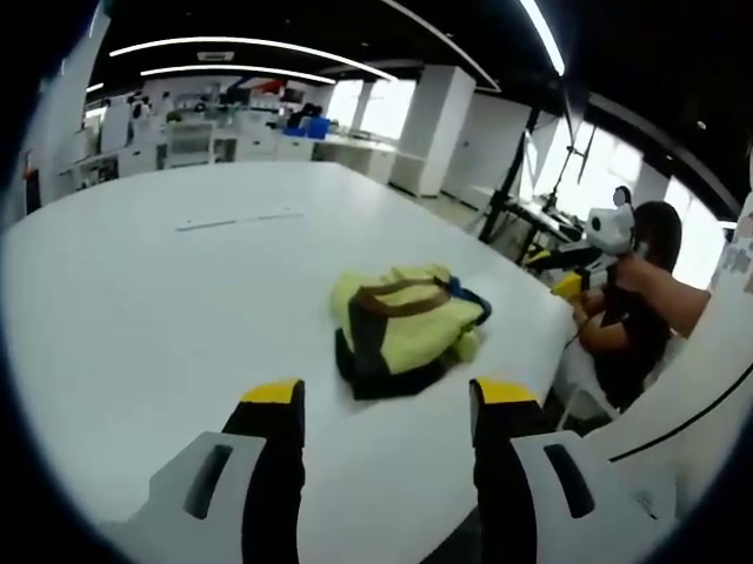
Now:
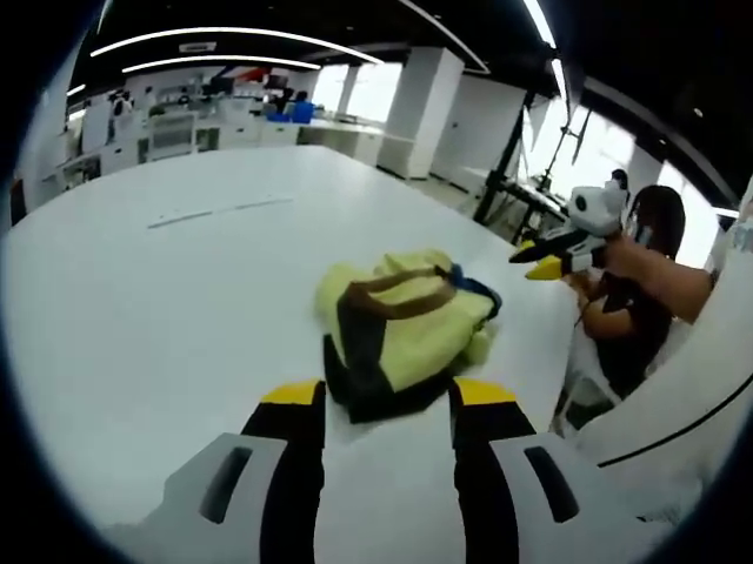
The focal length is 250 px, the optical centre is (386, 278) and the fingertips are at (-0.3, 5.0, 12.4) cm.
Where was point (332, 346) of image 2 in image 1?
[343, 337]
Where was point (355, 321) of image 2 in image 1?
[363, 318]
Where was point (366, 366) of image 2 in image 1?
[370, 353]
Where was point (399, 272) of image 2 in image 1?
[401, 280]
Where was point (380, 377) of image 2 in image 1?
[380, 362]
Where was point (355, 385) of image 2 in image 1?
[359, 368]
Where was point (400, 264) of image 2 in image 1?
[403, 275]
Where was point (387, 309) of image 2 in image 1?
[389, 309]
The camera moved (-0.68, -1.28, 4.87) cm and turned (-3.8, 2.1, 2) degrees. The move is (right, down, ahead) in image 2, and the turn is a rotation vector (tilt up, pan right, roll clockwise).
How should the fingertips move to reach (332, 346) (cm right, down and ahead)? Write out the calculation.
In image 1: (343, 337)
Lens distortion: small
Without the rotation = (343, 337) rotated by (3.8, -2.1, -2) degrees = (336, 322)
Shift in y = 322 - 346 = -24 px
Pixels from centre = 322 - 278 = 44 px
Depth = (focal length * move down - pixels from centre * move ahead) / shift = (250 * (-1.28) - 44 * 4.87) / (-24) = (-320 - 214.28) / (-24) = -534.28 / (-24) = 22.3 cm
Right of the camera ≈ -5.0 cm
Down from the camera ≈ 6.3 cm
From the fingertips = (right, down, depth) - fingertips = (-5.0, 6.3, 22.3) - (-0.3, 5.0, 12.4) = (-4.7, 1.3, 9.9) cm
Is that point where the fingertips would close? no
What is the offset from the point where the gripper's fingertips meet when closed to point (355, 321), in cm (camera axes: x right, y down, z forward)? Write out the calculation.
In image 1: (363, 318)
Lens distortion: small
Without the rotation = (363, 318) rotated by (3.8, -2.1, -2) degrees = (355, 302)
Shift in y = 302 - 321 = -19 px
Pixels from centre = 302 - 278 = 24 px
Depth = (focal length * move down - pixels from centre * move ahead) / shift = (250 * (-1.28) - 24 * 4.87) / (-19) = (-320 - 116.88) / (-19) = -436.88 / (-19) = 23.0 cm
Right of the camera = (x - centre x) * depth / focal length = (355 - 386) * 23.0 / 250 = -2.9 cm
Down from the camera = (y - centre y) * depth / focal length = (321 - 278) * 23.0 / 250 = 4.0 cm
From the fingertips = (right, down, depth) - fingertips = (-2.9, 4.0, 23.0) - (-0.3, 5.0, 12.4) = (-2.6, -1.0, 10.6) cm
Is that point where the fingertips would close? no
